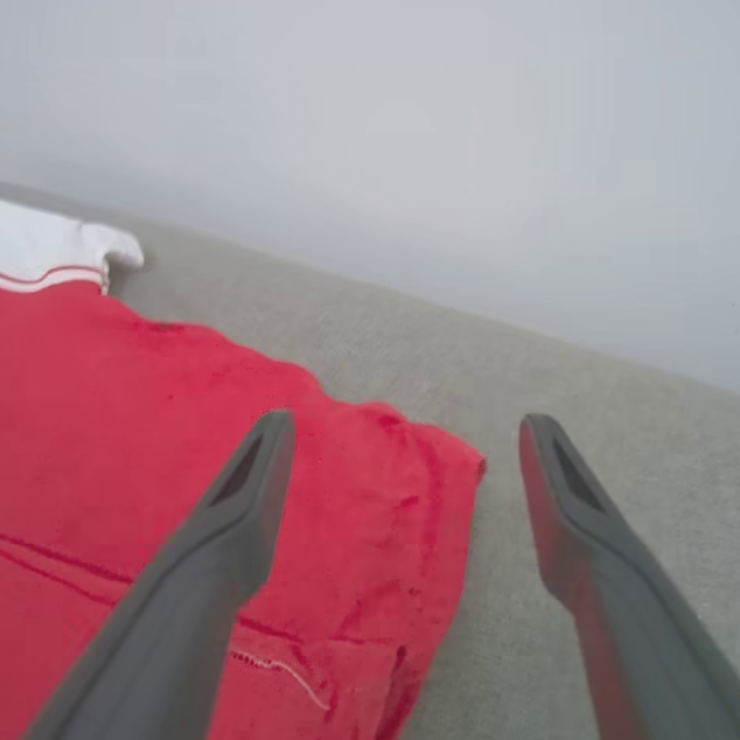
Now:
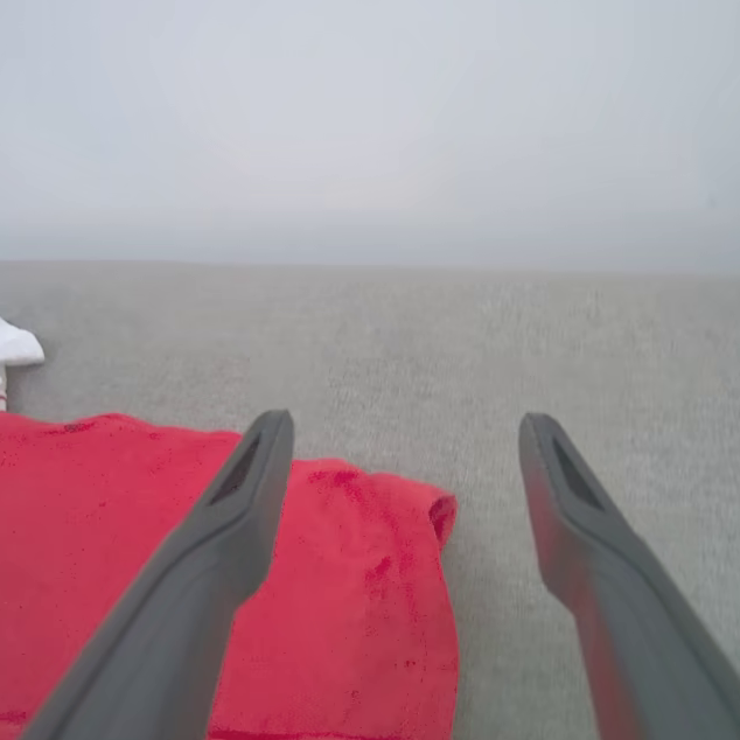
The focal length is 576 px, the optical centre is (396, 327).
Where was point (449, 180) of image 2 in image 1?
[540, 230]
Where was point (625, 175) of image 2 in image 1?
[731, 273]
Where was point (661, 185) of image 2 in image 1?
out of view
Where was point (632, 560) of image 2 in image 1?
on the gripper
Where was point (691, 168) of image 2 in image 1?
out of view
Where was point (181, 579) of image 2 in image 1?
on the gripper
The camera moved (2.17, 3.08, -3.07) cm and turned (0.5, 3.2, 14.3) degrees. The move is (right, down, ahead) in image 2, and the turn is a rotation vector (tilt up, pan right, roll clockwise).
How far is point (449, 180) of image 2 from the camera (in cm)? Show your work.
Same point in image 1: (540, 230)
Lens distortion: small
With the camera's turn undone = (540, 230) rotated by (-0.5, -3.2, -14.3) degrees = (479, 208)
Disparity in x = 479 - 449 = 30 px
Pixels from centre = 479 - 396 = 83 px
Depth = (focal length * move right - pixels from centre * move ahead) / disparity = (576 * 2.17 - 83 * (-3.07)) / 30 = (1249.92 - (-254.81)) / 30 = 1504.73 / 30 = 50.2 cm
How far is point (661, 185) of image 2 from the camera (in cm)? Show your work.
Same point in image 1: out of view, so can't triangulate
Depth ~ 47.4 cm
